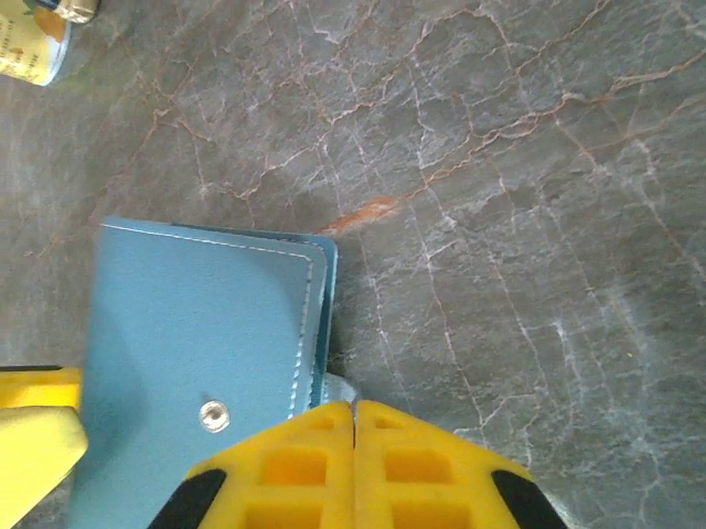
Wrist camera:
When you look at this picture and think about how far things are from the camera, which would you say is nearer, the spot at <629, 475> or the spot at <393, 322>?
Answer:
The spot at <629, 475>.
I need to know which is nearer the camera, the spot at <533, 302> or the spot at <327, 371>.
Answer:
The spot at <533, 302>.
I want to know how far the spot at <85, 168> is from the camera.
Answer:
23.7 cm.
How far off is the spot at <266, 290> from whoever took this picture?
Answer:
11.8 cm.
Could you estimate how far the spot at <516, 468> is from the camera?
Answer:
6.4 cm.
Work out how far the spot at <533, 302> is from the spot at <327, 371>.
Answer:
6.5 cm.
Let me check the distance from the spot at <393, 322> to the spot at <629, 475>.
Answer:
6.2 cm.
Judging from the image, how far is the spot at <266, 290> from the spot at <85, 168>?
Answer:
18.3 cm.
